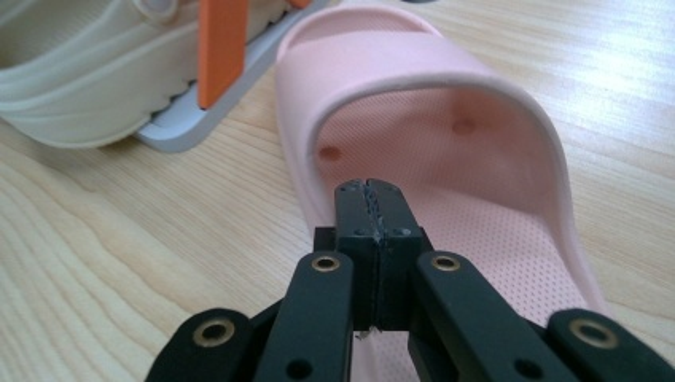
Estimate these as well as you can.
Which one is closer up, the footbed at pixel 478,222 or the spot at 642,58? the footbed at pixel 478,222
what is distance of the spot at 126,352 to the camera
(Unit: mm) roughly 152 mm
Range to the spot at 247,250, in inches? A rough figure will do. roughly 7 in
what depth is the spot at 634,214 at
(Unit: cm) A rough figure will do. roughly 15 cm
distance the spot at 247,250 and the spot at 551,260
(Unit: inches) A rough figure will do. roughly 5 in
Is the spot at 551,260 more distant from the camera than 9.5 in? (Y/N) N
